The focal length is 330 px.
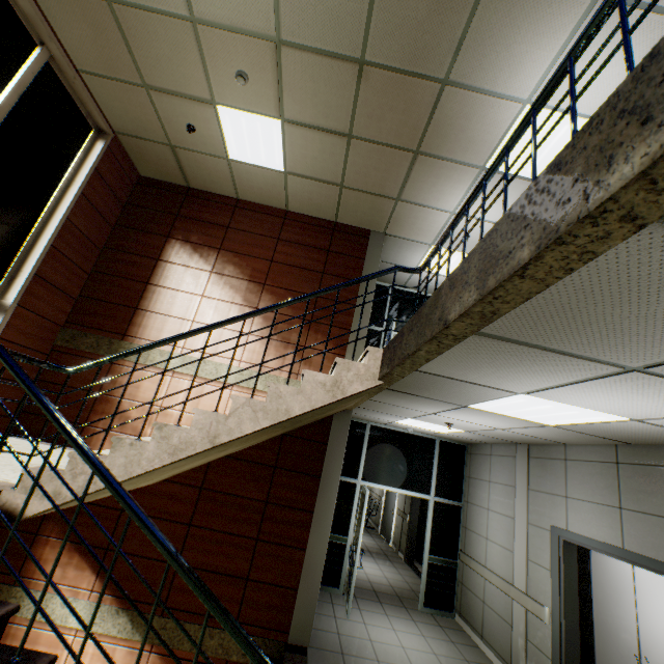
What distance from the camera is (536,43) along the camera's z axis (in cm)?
339

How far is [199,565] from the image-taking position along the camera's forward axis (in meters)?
4.70

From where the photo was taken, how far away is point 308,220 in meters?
6.68

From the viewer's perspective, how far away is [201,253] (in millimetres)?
6230

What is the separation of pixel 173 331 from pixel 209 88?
3.69 metres

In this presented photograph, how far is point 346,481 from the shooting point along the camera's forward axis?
705 centimetres

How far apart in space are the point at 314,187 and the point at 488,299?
532cm

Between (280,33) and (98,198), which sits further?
(98,198)

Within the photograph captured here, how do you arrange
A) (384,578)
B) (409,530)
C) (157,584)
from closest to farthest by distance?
1. (157,584)
2. (384,578)
3. (409,530)

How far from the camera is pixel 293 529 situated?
495 cm

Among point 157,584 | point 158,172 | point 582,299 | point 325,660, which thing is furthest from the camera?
point 158,172

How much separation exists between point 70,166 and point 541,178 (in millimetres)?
6650

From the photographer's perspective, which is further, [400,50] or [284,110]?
[284,110]

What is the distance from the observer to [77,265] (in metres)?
5.56

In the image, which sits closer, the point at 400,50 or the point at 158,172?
the point at 400,50

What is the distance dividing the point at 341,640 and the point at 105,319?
6252 mm

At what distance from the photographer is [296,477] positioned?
5172mm

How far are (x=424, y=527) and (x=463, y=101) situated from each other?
34.2 feet

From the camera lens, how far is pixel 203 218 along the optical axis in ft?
21.2

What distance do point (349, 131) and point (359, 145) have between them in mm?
262

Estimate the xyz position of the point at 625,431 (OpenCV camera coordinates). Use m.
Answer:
(2.86, 0.97, 3.24)

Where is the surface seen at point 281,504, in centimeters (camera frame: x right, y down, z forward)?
(-76, 262, 504)

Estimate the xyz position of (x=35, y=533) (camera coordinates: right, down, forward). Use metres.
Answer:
(-4.14, 2.82, 4.64)
